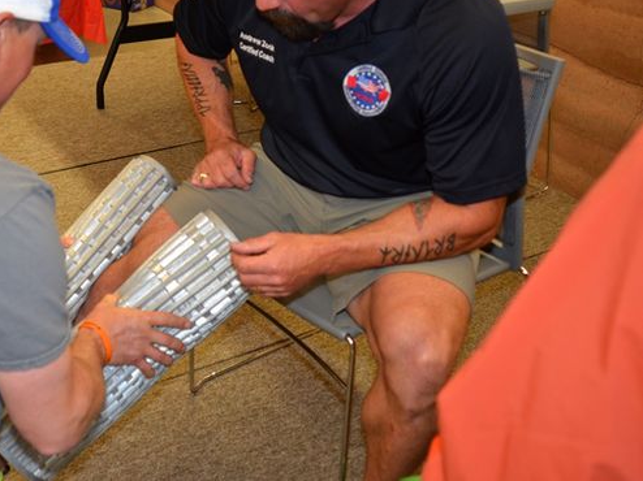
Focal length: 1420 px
longest dimension the gray athletic shorts @ [311, 217]
(Unit: centimetres)
Answer: 52 centimetres
please estimate depth for the gray athletic shorts @ [311, 217]
(Unit: centimetres)
Answer: 239 centimetres
